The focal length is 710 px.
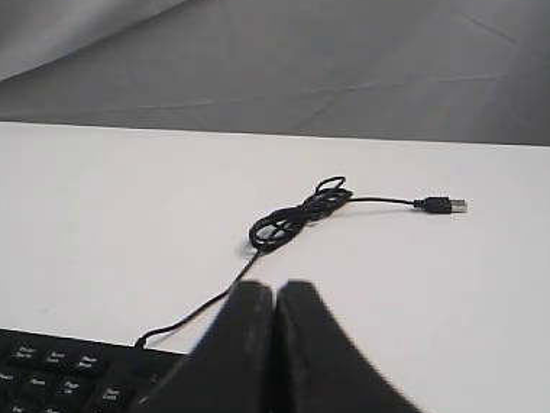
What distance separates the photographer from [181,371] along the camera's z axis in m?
0.09

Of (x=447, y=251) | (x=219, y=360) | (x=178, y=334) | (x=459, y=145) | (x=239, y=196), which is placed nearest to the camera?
(x=219, y=360)

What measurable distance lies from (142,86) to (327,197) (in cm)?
62.1

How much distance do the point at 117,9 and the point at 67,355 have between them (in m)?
0.75

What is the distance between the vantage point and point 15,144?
2.370 feet

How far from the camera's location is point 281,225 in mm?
534

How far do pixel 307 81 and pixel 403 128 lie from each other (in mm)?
154

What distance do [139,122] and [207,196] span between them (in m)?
0.57

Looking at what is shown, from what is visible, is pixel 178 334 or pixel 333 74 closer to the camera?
pixel 178 334

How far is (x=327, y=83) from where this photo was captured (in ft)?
3.38

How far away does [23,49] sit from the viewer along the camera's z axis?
1101 mm

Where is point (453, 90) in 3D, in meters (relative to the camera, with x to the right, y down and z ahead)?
(0.247, -0.160, 0.985)

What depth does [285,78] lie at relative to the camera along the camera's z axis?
1.04 m

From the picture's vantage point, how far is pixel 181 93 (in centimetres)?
109.5

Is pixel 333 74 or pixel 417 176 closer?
pixel 417 176

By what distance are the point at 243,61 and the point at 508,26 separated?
0.37m

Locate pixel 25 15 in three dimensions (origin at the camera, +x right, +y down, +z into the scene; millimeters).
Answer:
(-378, -290, 1067)

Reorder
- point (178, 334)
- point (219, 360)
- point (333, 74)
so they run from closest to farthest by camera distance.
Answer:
point (219, 360) < point (178, 334) < point (333, 74)

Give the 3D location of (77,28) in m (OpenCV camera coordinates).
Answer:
(-0.299, -0.270, 1.066)

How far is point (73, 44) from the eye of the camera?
108.0 centimetres

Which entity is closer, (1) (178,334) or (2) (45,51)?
(1) (178,334)

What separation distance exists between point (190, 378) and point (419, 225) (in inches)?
18.93

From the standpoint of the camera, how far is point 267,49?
40.45 inches
